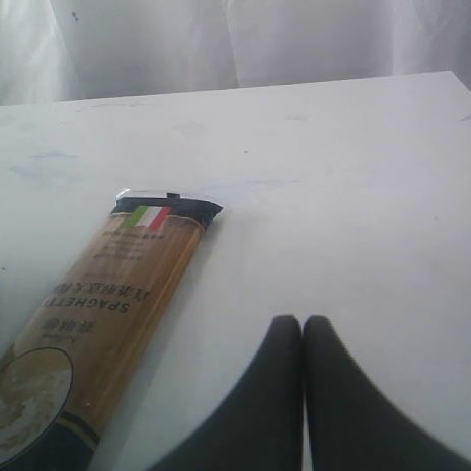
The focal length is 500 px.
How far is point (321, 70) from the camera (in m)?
0.788
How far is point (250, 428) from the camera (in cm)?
7.1
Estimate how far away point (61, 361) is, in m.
0.305
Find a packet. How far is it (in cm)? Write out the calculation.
Pixel: (91, 324)
Edge pixels: (34, 314), (136, 367)
Apparent span = sqrt((136 - 34)^2 + (367 - 314)^2) = 115 px
Physical span: about 8.1 cm
Depth = focal length * physical span / apparent span = 500 * 8.1 / 115 = 35.2 cm
